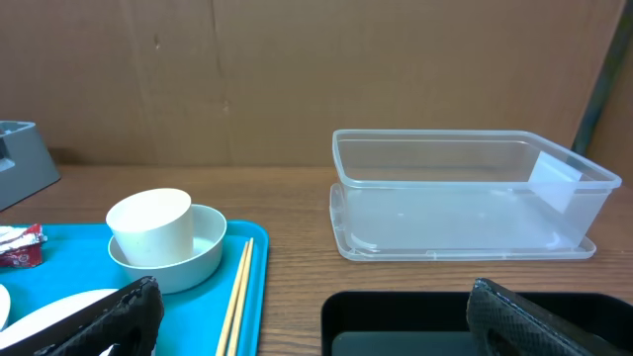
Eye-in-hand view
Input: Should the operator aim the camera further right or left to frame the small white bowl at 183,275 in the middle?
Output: left
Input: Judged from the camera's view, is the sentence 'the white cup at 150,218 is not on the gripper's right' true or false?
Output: true
